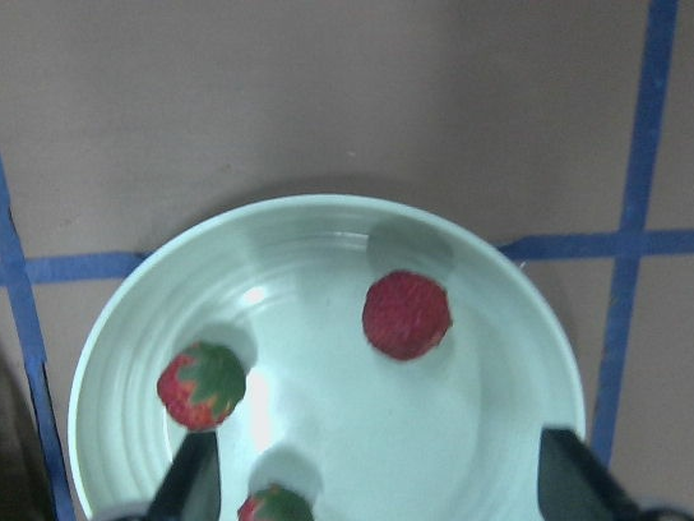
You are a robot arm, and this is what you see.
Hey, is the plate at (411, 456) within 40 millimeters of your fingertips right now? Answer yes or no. No
